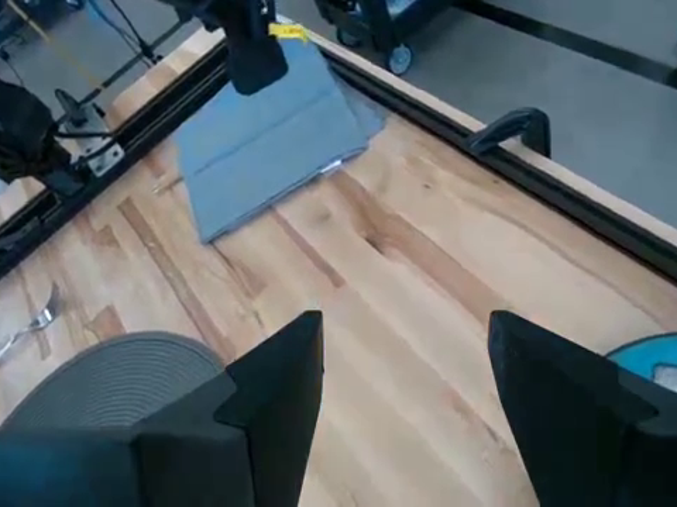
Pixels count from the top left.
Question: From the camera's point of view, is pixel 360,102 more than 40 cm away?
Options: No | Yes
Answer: Yes

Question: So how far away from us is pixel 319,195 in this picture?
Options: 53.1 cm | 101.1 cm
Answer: 53.1 cm

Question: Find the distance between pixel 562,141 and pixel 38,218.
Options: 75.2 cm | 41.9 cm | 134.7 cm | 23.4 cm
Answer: 134.7 cm

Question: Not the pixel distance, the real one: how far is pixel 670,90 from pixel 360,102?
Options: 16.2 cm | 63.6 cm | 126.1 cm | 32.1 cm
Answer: 126.1 cm

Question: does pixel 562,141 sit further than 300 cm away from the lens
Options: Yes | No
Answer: No

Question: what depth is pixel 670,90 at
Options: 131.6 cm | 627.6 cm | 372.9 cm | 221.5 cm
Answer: 131.6 cm

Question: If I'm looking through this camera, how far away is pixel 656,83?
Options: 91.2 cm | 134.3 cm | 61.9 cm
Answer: 134.3 cm

